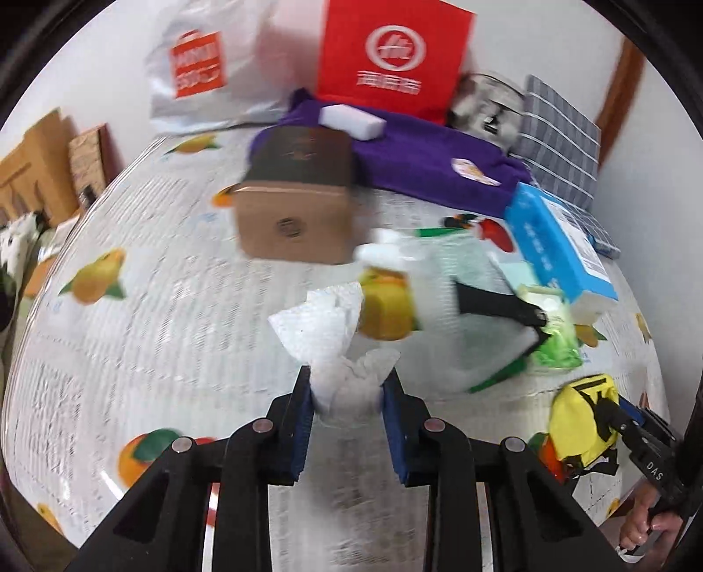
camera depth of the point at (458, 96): 0.362 meters
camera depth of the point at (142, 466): 0.102 meters
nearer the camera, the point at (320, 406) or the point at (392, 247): the point at (320, 406)
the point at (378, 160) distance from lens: 0.247 meters
